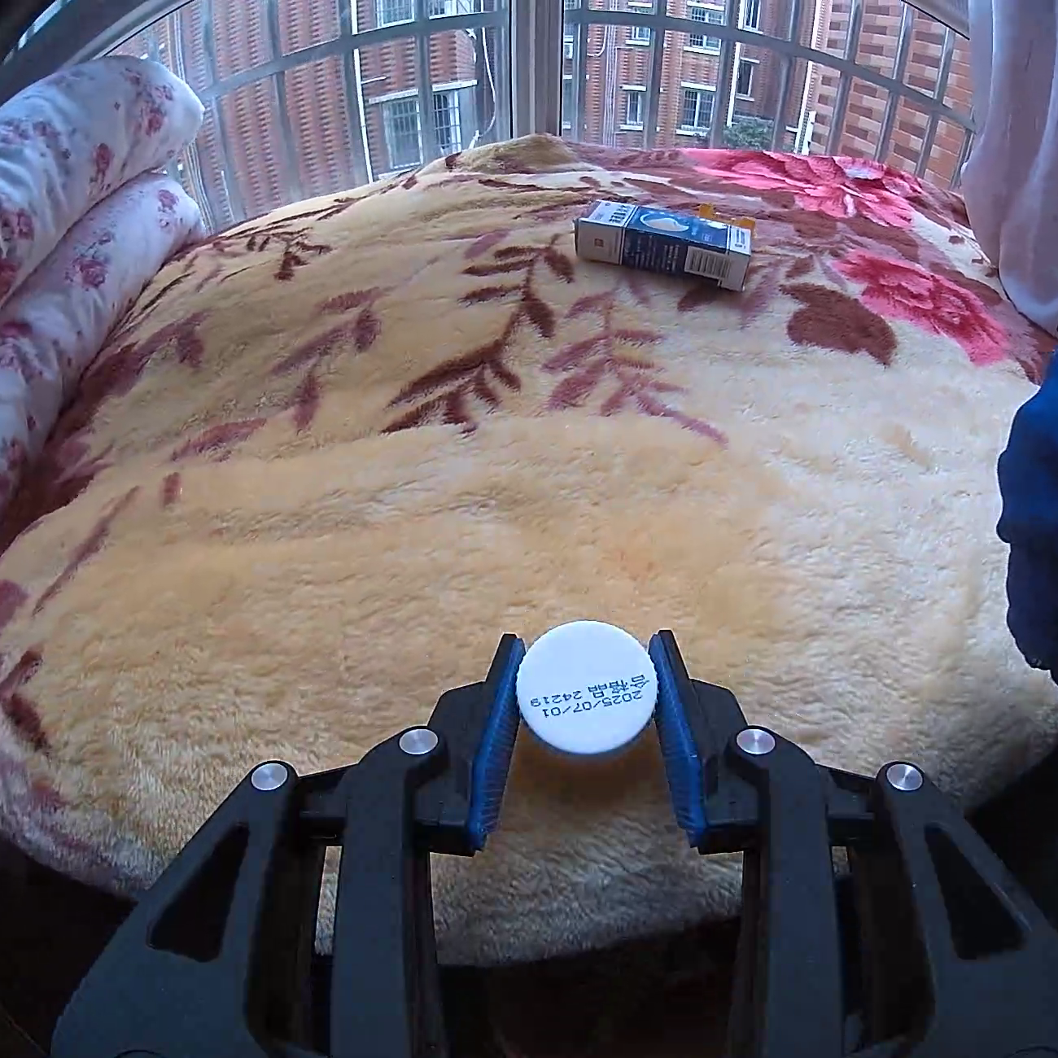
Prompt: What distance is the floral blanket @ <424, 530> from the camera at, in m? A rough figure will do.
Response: 0.16

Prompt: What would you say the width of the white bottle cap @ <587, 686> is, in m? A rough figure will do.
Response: 0.03

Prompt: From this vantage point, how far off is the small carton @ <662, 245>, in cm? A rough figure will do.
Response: 28

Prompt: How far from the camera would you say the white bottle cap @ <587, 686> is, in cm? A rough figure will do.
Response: 10

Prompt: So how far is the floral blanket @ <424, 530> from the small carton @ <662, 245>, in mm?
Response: 244

